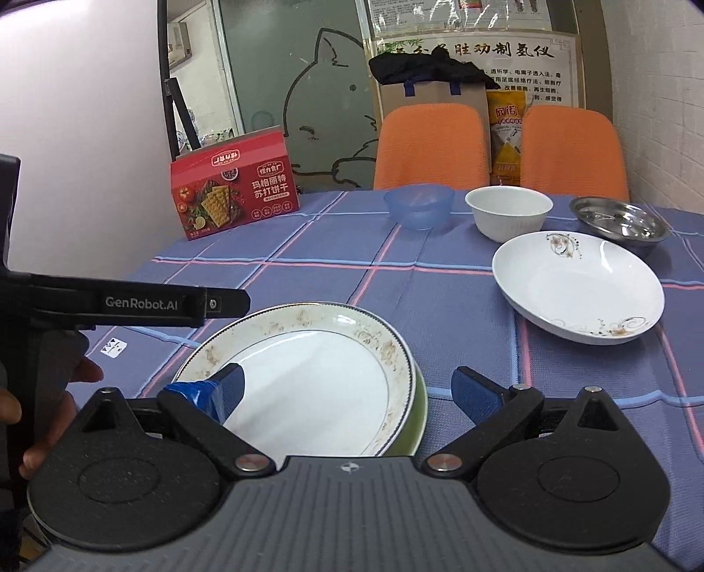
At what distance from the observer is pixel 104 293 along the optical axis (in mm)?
102

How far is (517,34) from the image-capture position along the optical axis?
0.915 metres

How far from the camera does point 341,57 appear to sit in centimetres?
128.6

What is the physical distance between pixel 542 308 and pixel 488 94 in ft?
3.934

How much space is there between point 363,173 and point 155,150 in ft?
3.676

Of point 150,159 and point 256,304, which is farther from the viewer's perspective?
point 150,159

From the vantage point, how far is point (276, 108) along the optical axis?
5.087 feet

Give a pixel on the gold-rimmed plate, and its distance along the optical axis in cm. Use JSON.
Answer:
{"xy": [307, 374], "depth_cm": 20.2}

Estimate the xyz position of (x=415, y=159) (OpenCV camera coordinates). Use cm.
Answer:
(19.8, -39.1, 94.8)

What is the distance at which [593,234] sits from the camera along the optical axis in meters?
0.305

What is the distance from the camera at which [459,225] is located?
1.417 feet

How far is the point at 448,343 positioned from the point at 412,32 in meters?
1.420

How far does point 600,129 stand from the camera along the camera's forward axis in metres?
0.703

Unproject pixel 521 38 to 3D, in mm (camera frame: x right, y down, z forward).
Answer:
(696, -1014, 918)

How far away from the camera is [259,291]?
370mm

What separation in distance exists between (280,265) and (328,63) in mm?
1390

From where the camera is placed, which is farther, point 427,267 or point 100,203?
point 100,203

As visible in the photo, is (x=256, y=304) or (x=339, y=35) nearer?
(x=256, y=304)
